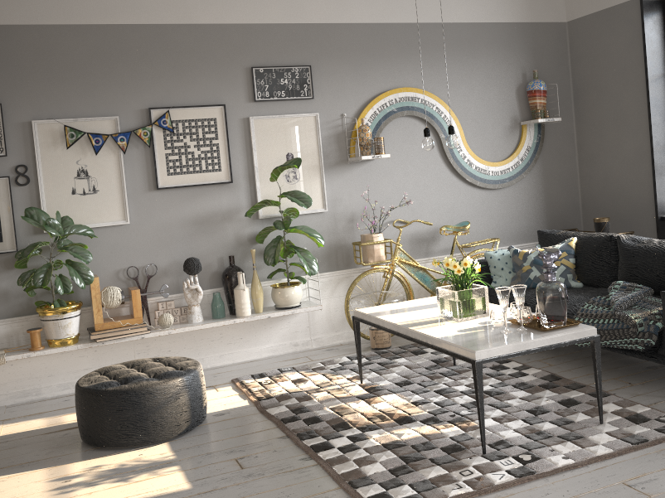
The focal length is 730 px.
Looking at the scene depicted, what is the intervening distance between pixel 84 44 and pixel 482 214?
3585 millimetres

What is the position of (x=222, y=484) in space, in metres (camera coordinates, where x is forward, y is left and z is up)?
(3.48, 0.51, -1.09)

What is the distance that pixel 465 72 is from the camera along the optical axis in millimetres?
6398

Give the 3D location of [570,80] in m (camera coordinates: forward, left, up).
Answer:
(6.82, -2.26, 1.59)

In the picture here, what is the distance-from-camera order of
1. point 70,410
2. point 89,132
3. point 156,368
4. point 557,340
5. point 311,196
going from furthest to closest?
1. point 311,196
2. point 89,132
3. point 70,410
4. point 156,368
5. point 557,340

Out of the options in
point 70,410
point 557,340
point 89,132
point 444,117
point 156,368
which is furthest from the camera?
point 444,117

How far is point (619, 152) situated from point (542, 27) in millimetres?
1373

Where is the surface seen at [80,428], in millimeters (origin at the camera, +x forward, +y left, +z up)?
(4177, 1398, -996)

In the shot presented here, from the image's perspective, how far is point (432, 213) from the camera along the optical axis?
20.9ft

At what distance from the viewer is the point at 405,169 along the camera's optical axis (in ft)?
20.5

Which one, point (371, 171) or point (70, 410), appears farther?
point (371, 171)

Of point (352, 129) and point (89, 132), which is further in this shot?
point (352, 129)

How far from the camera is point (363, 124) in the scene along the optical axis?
19.5 feet

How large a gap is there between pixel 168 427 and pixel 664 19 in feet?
16.4

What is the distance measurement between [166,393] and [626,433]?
238 centimetres

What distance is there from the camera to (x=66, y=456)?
4051mm

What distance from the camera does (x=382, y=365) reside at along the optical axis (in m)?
5.21

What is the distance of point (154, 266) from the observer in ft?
18.1

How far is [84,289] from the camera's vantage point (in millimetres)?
5352

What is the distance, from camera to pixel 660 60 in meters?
5.95

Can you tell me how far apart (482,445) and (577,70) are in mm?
4451

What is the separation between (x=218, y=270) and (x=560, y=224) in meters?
3.27

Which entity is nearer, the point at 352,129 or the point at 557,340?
the point at 557,340
